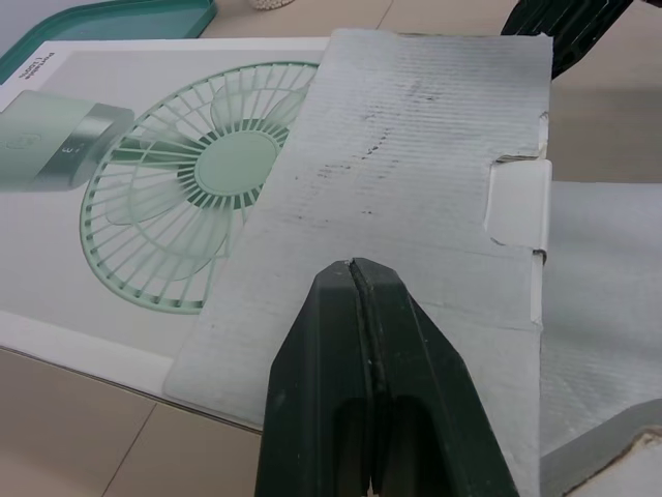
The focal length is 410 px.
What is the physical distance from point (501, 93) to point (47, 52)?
22.1cm

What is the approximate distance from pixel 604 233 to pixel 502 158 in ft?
0.361

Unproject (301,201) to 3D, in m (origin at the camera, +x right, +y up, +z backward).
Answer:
(-0.009, 0.014, -0.123)

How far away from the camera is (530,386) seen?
8.4 centimetres

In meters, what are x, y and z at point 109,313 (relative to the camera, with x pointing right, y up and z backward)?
(-0.064, -0.019, -0.117)

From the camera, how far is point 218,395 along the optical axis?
0.093 meters

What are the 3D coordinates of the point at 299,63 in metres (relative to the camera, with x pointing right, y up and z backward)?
(-0.013, 0.073, -0.162)

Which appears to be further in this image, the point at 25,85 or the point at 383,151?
the point at 25,85

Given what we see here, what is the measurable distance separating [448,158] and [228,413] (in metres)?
0.091

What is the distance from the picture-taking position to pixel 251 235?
0.391ft

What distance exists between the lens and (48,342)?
116 millimetres

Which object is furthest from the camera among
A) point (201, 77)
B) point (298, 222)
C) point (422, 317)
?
point (201, 77)

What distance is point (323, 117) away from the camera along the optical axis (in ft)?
0.464

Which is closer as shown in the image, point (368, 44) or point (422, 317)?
point (422, 317)

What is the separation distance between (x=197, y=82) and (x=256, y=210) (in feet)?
0.260

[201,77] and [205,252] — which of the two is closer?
[205,252]

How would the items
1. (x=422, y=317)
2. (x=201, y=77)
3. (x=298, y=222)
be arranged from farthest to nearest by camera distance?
(x=201, y=77) → (x=298, y=222) → (x=422, y=317)

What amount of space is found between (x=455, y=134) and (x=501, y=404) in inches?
3.17

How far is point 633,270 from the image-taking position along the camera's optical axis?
0.589ft

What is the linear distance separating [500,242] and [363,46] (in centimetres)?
9.7

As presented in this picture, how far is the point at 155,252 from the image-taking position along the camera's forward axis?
0.415ft

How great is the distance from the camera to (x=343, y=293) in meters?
0.079

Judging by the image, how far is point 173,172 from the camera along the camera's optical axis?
5.67 inches
